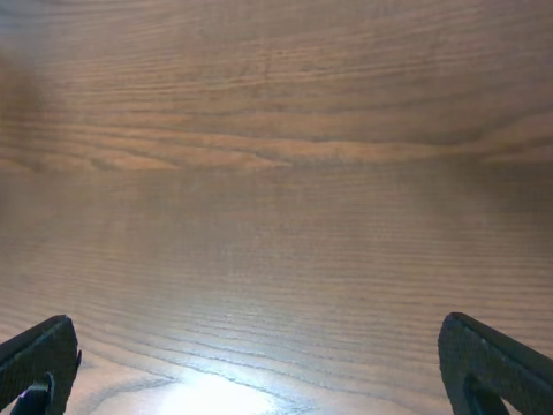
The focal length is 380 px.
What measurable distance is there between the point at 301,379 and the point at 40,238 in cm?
29.0

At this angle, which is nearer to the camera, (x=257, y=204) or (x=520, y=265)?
(x=520, y=265)

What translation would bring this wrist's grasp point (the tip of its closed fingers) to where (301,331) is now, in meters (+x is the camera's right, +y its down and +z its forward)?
(0.025, 0.058, 0.187)

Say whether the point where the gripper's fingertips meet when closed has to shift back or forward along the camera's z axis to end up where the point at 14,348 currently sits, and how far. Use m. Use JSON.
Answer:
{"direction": "back", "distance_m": 0.022}

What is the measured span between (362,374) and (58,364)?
0.739 feet

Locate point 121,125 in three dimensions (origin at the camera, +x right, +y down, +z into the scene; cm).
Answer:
(-15.9, -8.4, 37.1)

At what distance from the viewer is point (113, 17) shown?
409mm

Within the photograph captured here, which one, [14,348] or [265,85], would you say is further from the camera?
[265,85]

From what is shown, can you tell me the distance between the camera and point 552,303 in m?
0.25

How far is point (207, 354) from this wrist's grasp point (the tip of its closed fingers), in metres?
0.22

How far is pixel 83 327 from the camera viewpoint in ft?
1.08

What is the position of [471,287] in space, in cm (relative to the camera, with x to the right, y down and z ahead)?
(13.2, 5.4, 26.1)

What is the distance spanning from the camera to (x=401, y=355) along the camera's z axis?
26.1 cm

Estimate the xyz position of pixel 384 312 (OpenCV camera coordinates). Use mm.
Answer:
(76, 75, 270)

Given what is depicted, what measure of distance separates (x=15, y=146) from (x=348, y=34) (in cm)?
37.7

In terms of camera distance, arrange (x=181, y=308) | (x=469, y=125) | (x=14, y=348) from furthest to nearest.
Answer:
(x=181, y=308) > (x=469, y=125) > (x=14, y=348)

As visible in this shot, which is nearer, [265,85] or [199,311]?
[199,311]

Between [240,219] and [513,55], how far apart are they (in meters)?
0.24

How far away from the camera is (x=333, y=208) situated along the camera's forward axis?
0.30 meters

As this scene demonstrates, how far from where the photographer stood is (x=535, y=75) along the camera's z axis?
282mm

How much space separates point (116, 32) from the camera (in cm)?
40.3

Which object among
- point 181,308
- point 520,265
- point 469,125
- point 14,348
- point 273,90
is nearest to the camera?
point 14,348

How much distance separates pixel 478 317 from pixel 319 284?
4.21 inches

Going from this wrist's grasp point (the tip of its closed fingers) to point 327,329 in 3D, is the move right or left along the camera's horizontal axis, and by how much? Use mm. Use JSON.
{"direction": "right", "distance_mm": 44}

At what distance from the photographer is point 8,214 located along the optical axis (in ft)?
1.26

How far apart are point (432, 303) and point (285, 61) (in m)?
0.23

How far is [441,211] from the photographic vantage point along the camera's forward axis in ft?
0.91
